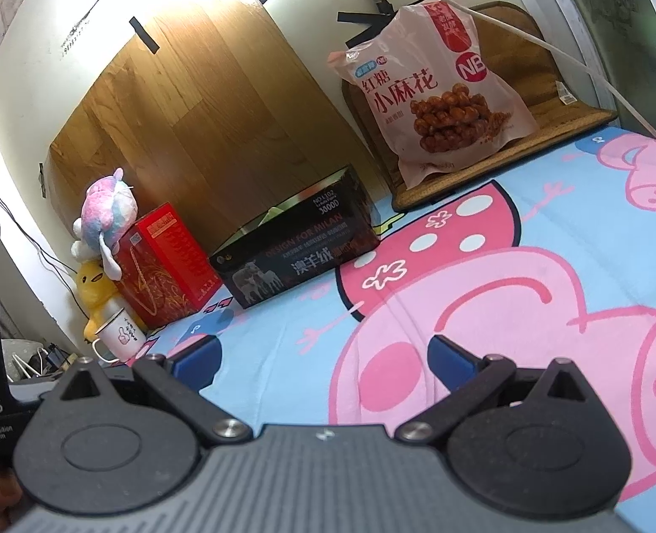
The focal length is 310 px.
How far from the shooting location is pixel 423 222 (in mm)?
324

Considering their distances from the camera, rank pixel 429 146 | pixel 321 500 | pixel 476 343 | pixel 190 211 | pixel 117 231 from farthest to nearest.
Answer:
pixel 190 211
pixel 117 231
pixel 429 146
pixel 476 343
pixel 321 500

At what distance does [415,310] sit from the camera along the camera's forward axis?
0.703 ft

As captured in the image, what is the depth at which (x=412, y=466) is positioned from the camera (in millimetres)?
46

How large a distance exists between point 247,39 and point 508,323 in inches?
20.72

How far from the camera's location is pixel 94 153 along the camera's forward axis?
537 mm

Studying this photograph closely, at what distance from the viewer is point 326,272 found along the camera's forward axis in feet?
1.180

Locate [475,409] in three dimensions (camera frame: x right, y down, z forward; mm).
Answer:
(35, 34, 64)

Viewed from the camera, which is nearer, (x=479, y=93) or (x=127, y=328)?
(x=479, y=93)

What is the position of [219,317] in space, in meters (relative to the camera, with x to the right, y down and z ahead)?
(-0.157, 0.074, 0.432)

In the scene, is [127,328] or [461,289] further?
[127,328]

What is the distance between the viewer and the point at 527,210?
0.224m

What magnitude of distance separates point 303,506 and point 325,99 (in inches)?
19.69

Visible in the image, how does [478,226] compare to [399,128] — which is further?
[399,128]

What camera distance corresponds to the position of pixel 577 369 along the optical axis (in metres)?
0.067

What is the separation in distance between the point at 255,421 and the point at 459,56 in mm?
453

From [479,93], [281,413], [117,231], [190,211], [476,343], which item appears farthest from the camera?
[190,211]

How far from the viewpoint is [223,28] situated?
398 mm

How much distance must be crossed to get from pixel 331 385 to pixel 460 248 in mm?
148

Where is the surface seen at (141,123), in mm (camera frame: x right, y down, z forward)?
(-371, -284, 499)

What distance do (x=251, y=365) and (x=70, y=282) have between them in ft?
2.829

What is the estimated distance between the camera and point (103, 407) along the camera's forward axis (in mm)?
53

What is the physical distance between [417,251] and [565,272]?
0.470 ft
